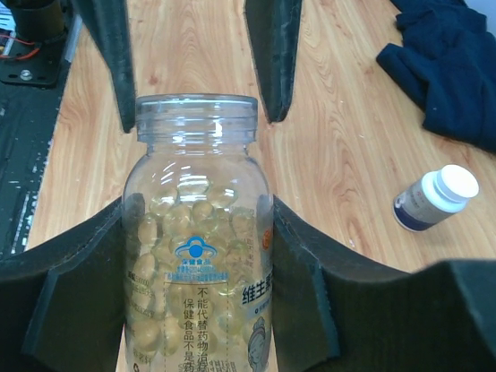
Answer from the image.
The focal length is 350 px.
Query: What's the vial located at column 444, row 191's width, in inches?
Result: roughly 2.0 in
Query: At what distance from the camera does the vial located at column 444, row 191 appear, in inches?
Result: roughly 14.2 in
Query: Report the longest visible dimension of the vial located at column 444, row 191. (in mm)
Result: roughly 95 mm
